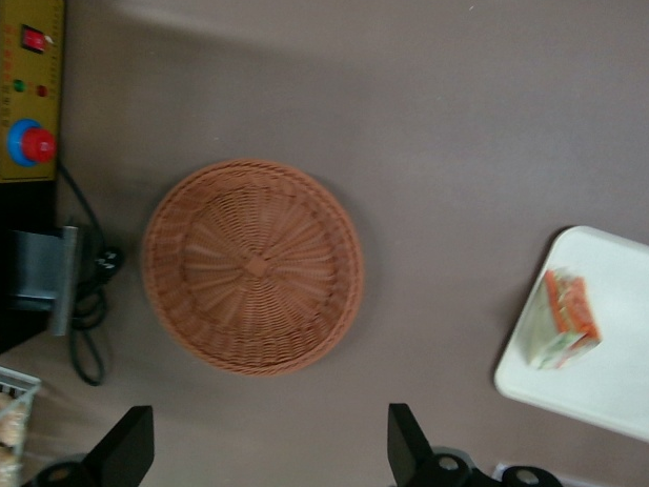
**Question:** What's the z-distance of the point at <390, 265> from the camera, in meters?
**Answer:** 0.576 m

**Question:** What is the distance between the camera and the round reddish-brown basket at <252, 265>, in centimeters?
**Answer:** 57.1 cm

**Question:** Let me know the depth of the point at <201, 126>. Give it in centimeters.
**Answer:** 55.6 cm

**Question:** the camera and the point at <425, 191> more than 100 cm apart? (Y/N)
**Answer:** N

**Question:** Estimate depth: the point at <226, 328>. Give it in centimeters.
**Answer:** 59.3 cm

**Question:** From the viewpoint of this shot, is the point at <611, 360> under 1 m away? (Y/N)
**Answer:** Y

